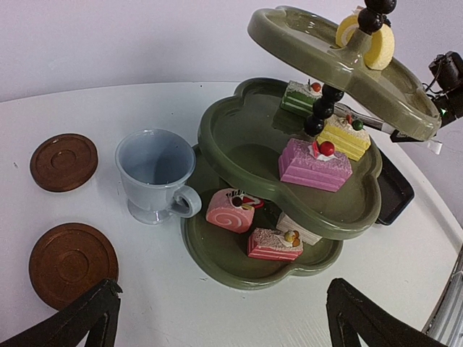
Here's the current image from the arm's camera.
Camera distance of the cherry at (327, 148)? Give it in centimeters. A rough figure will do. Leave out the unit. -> 21
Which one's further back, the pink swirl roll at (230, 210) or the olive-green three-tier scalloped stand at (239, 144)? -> pink swirl roll
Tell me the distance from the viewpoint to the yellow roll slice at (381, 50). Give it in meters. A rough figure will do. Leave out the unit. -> 0.18
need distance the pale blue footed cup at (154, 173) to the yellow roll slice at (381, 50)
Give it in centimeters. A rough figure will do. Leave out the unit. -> 30
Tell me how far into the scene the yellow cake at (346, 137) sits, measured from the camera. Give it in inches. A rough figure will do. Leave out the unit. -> 10
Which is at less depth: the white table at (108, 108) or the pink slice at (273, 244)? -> pink slice
